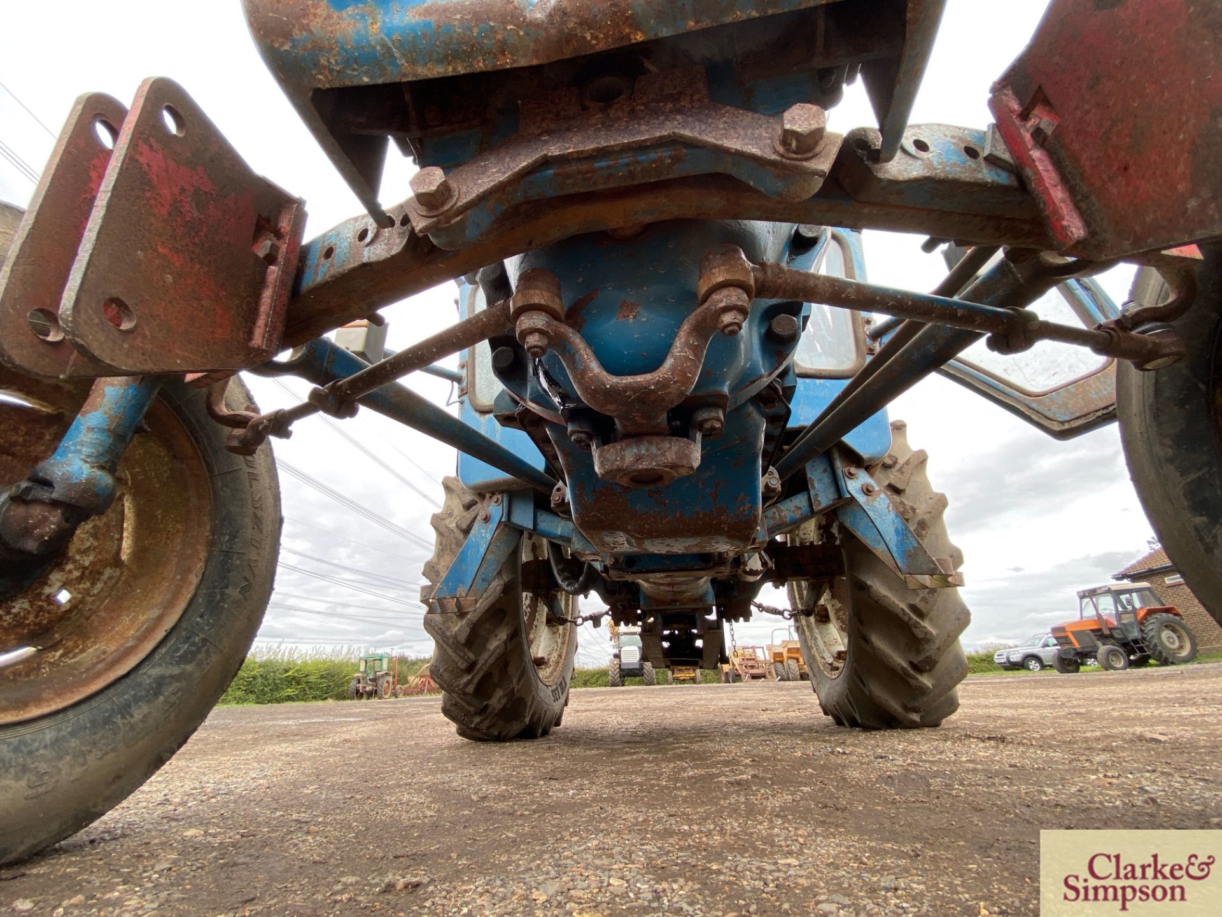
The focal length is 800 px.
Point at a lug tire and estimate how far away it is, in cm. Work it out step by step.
Pixel: (895, 616)
Endpoints: (883, 726), (907, 426)
Size in the image = √((907 - 883)² + (726 - 426)²) = 301 px
Physical size ≈ 144.5 cm
Depth = focal length × physical size / size in the image = 800 × 144.5 / 301 = 384.1 cm
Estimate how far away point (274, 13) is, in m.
1.73
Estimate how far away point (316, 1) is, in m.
1.72
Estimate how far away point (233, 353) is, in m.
2.06
